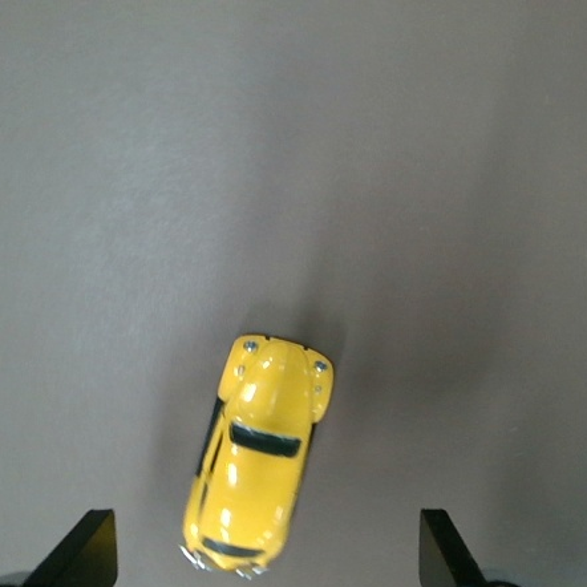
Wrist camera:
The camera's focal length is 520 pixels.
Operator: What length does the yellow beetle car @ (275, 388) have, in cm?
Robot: 10.4
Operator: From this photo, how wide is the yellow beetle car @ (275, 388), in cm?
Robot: 4.3
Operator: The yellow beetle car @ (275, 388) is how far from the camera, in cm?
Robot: 21.0
